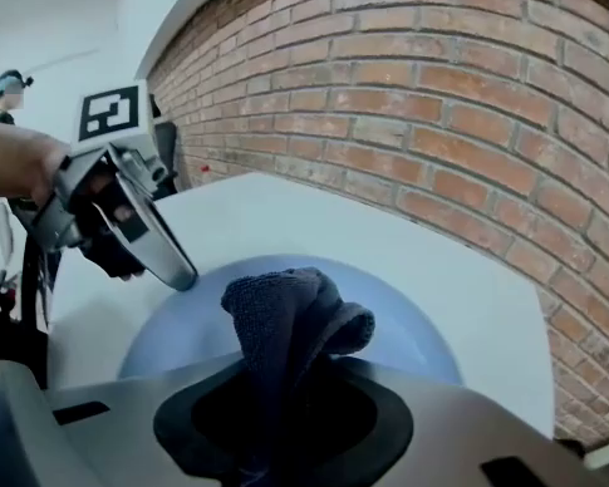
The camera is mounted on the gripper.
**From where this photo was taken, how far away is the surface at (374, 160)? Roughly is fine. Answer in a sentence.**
Looking through the camera, the surface at (374, 160) is about 38 cm away.

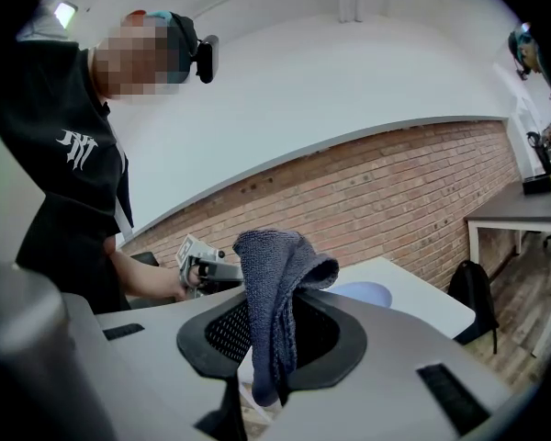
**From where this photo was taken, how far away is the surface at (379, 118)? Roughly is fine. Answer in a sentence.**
Looking through the camera, the surface at (379, 118) is about 53 cm away.

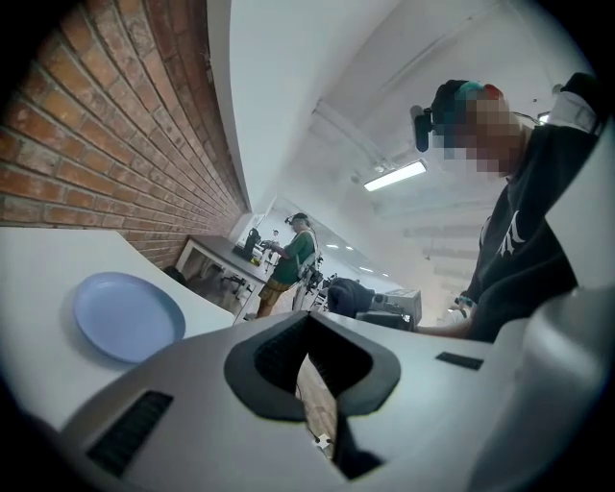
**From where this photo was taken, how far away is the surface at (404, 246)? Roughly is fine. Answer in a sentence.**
Looking through the camera, the surface at (404, 246) is about 379 cm away.

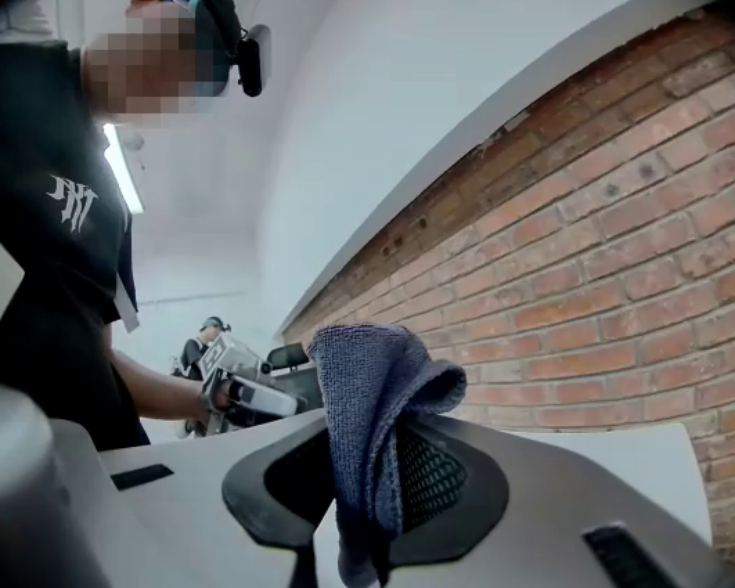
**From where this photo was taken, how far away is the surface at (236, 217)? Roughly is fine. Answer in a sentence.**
Looking through the camera, the surface at (236, 217) is about 250 cm away.

